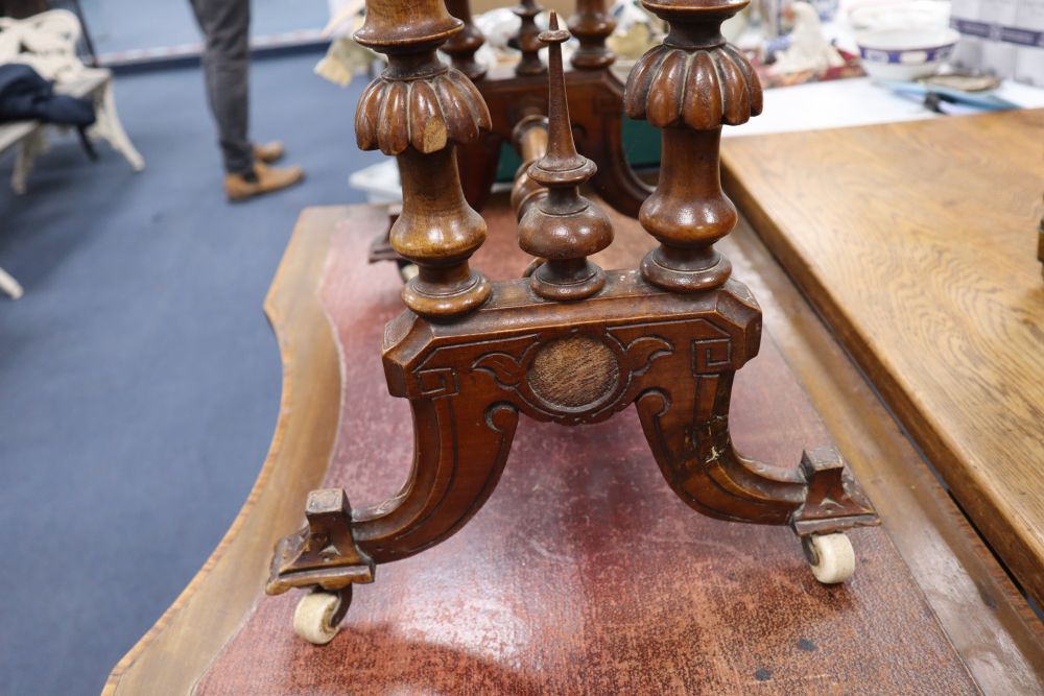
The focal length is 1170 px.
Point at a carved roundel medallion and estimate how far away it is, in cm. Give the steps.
Location: (573, 373)
Endpoints: (526, 377), (619, 367)
Size in pixels = sqrt((619 - 526)**2 + (377 - 367)**2) = 94 px
Actual size ~ 7.5 cm
Distance = focal length * actual size / size in pixels = 1170 * 7.5 / 94 = 93.4 cm
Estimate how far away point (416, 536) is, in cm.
100.4
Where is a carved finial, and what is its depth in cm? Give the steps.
Location: (563, 201)
Endpoints: (552, 12), (569, 297)
Size in pixels = sqrt((569 - 552)**2 + (297 - 12)**2) = 286 px
Actual size ~ 22.1 cm
Distance = focal length * actual size / size in pixels = 1170 * 22.1 / 286 = 90.4 cm
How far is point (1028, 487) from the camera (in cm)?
100.9
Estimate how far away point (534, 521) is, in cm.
110.8
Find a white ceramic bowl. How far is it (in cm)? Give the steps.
Location: (905, 51)
Endpoints: (859, 56), (955, 44)
Size in pixels = sqrt((955 - 859)**2 + (56 - 44)**2) = 97 px
Actual size ~ 14.9 cm
Distance = focal length * actual size / size in pixels = 1170 * 14.9 / 97 = 179.7 cm
